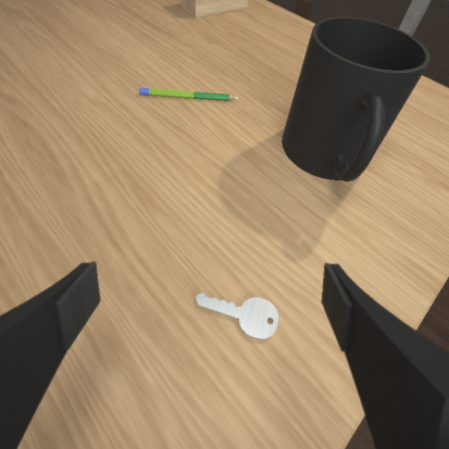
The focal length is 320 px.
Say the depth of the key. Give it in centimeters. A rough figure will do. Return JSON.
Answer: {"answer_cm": 20}
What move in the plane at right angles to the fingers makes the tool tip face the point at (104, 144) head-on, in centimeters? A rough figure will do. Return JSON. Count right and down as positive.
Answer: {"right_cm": -11, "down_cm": -3}
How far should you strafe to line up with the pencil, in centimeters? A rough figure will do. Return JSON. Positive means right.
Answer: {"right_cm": -4}
